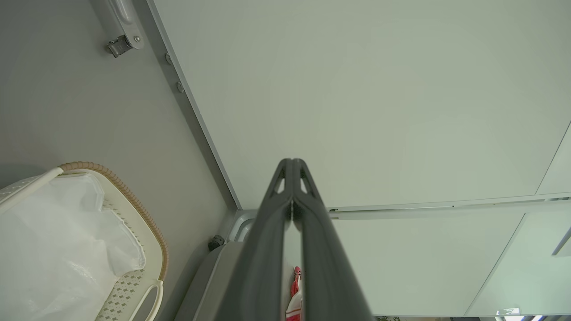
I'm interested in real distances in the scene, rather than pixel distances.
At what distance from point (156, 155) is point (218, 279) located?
1.517 feet

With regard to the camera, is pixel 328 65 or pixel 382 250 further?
pixel 382 250

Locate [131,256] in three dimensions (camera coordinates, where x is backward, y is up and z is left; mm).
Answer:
(-459, -190, 338)

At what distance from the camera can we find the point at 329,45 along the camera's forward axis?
60.9 cm

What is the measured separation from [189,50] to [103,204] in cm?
50.8

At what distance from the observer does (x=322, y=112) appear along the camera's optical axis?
71.5cm

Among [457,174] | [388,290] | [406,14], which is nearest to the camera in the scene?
[406,14]

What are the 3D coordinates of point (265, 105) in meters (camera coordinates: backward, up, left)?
(-0.724, 0.214, 0.070)

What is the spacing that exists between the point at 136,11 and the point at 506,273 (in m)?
1.76

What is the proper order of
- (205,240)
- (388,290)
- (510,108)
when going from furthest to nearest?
1. (388,290)
2. (205,240)
3. (510,108)

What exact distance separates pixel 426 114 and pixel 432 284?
92.5 centimetres

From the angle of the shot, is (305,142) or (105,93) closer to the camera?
(105,93)

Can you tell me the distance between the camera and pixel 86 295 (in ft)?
1.24

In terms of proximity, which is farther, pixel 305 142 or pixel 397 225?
pixel 397 225

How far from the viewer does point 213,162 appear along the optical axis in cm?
88.4

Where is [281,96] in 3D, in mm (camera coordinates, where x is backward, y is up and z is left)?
(-703, 237, 16)

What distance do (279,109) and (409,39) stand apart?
41.7cm

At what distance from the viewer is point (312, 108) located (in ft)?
2.33

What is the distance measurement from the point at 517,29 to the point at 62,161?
110.6 cm

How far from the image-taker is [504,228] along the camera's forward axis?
2.718ft

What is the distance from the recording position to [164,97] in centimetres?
74.3

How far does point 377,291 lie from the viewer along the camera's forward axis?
1167 mm

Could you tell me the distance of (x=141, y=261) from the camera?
18.49 inches
